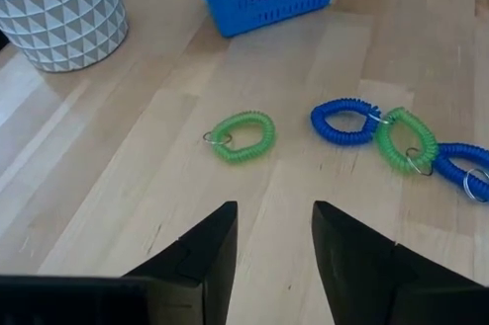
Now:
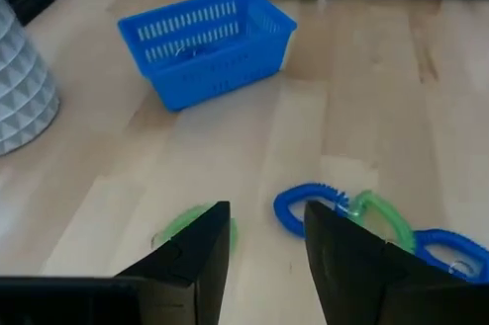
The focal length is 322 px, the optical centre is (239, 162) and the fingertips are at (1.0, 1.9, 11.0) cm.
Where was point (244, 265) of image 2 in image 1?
[279, 162]
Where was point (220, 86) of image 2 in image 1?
[271, 15]
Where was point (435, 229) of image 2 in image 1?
[460, 143]
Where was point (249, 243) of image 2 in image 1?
[285, 147]
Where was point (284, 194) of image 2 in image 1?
[322, 106]
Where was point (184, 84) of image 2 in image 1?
[238, 9]
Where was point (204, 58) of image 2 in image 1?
out of view
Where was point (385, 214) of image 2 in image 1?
[414, 128]
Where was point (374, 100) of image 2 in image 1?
[422, 32]
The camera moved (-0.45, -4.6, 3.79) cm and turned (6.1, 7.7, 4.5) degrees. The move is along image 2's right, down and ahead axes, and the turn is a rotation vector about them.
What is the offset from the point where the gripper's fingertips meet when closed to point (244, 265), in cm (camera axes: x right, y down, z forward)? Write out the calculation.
Same point in image 1: (279, 162)
Lens distortion: small
With the camera's turn undone = (279, 162) rotated by (-6.1, -7.7, -4.5) degrees = (237, 195)
Parallax in y = 195 - 265 = -70 px
Pixels from centre = 195 - 162 = 33 px
Depth = (focal length × move down - pixels from centre × move ahead) / parallax = (322 × (-4.6) - 33 × 3.79) / (-70) = (-1481.2 - 125.07) / (-70) = -1606.27 / (-70) = 22.9 cm
Right of the camera = (x - centre x) × depth / focal length = (244 - 239) × 22.9 / 322 = 0.4 cm
Down from the camera = (y - centre y) × depth / focal length = (265 - 162) × 22.9 / 322 = 7.3 cm
From the fingertips = (right, down, depth) - fingertips = (0.4, 7.3, 22.9) - (1.0, 1.9, 11.0) = (-0.6, 5.4, 11.9) cm
Is that point where the fingertips would close? no
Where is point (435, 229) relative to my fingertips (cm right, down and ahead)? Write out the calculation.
Same point in image 1: (460, 143)
Lens distortion: small
With the camera's turn undone = (460, 143) rotated by (-6.1, -7.7, -4.5) degrees = (400, 163)
Parallax in y = 163 - 229 = -66 px
Pixels from centre = 163 - 162 = 1 px
Depth = (focal length × move down - pixels from centre × move ahead) / parallax = (322 × (-4.6) - 1 × 3.79) / (-66) = (-1481.2 - 3.79) / (-66) = -1484.99 / (-66) = 22.5 cm
Right of the camera ≈ 13.9 cm
Down from the camera ≈ 4.8 cm
From the fingertips = (right, down, depth) - fingertips = (13.9, 4.8, 22.5) - (1.0, 1.9, 11.0) = (12.9, 2.9, 11.5) cm
Is that point where the fingertips would close? no
